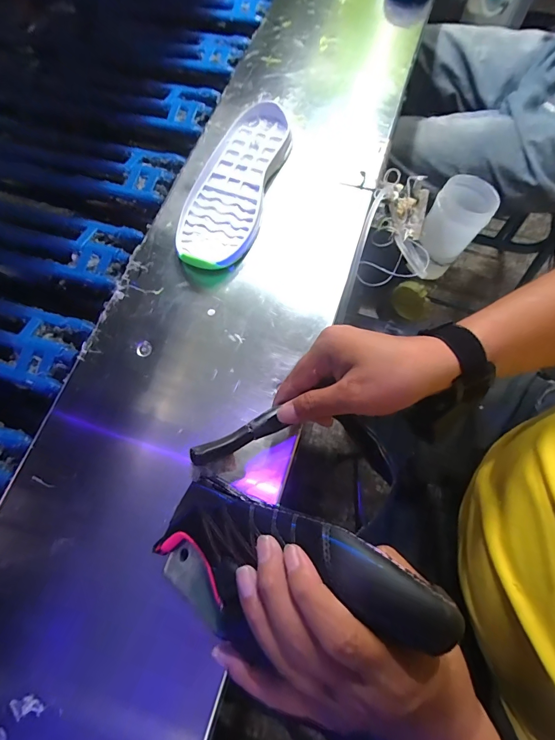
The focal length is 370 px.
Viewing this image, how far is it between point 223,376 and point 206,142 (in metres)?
0.325

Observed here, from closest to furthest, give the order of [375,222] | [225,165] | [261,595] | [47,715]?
[261,595], [47,715], [225,165], [375,222]

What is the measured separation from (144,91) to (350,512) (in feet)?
3.190

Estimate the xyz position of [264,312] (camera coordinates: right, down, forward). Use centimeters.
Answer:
(-1.3, -6.0, 38.9)

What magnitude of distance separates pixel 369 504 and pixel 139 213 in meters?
0.841

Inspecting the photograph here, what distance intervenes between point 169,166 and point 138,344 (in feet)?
0.950

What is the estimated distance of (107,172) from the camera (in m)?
0.513

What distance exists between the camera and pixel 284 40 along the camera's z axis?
0.548 metres

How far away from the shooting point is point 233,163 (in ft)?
1.482

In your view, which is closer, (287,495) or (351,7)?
(351,7)

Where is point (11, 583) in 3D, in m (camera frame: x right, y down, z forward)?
(-0.225, 0.181, 0.314)

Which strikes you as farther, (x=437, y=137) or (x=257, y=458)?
(x=437, y=137)

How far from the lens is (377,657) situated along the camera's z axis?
0.186 m

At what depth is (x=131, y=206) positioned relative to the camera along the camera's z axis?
0.500 metres

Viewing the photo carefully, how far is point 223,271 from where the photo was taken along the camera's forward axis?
0.411m

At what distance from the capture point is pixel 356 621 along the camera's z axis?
190 millimetres

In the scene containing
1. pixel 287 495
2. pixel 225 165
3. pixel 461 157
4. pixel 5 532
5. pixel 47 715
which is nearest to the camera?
pixel 47 715

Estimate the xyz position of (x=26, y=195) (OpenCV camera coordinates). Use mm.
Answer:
(-343, -239, 508)

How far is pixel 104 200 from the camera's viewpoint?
19.81 inches

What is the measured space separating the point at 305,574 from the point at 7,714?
10.80 inches

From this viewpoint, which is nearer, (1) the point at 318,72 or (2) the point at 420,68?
(1) the point at 318,72

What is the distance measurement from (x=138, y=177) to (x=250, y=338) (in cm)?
30.8

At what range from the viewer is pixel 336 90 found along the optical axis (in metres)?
0.517
